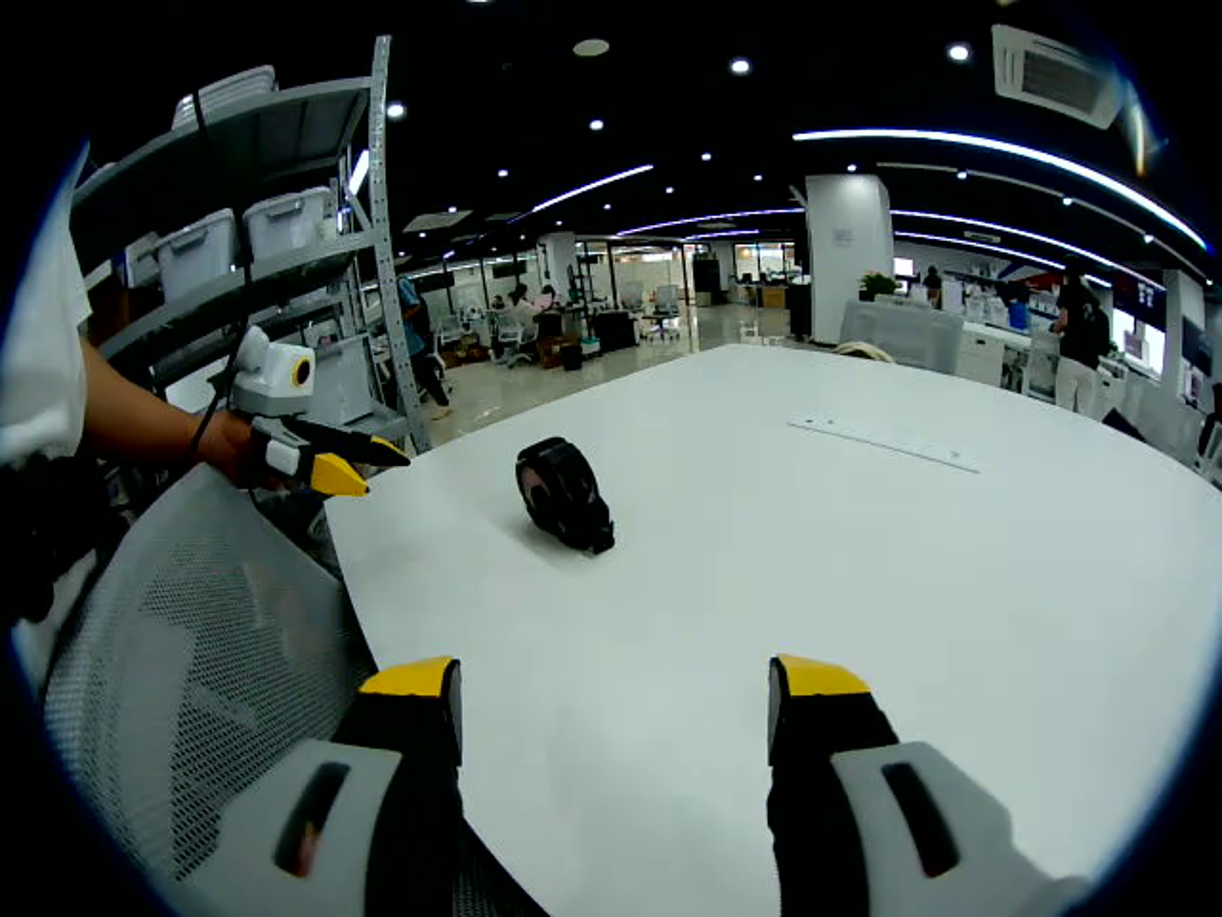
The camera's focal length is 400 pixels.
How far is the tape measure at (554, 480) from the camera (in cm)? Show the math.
Actual span: about 10.2 cm
Edges: (539, 442), (584, 549)
Span in the image = sqrt((584 - 539)^2 + (549 - 442)^2) = 116 px
Depth = focal length * actual span / span in the image = 400 * 10.2 / 116 = 35.2 cm
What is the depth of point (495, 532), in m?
0.391
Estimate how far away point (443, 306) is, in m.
5.081
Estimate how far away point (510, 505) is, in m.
0.441
